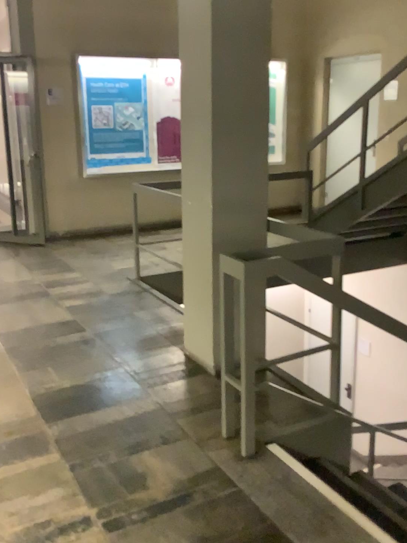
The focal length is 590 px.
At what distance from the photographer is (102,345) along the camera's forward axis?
3.92 metres

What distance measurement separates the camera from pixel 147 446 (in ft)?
9.07

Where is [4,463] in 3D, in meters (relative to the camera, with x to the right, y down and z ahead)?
(-0.88, 0.85, 2.64)

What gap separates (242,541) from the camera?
217 cm

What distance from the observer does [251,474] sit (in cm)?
256

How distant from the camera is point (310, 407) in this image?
289 centimetres

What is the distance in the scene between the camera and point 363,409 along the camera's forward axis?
13.0 feet

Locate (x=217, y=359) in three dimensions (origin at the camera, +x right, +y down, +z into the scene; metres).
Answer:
(0.08, 0.50, 3.37)

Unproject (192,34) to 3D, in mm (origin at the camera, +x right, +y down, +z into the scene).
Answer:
(-59, -1248, 3025)

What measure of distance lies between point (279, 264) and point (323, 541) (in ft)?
3.65

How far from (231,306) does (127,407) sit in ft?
2.69

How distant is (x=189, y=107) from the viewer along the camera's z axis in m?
3.16

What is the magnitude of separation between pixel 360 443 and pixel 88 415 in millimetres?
1681

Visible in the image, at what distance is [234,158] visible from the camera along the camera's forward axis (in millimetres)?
3234

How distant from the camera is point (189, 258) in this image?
138 inches

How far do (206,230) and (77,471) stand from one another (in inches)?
57.0

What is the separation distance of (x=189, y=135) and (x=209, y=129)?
115mm

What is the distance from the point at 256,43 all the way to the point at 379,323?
1.61 m
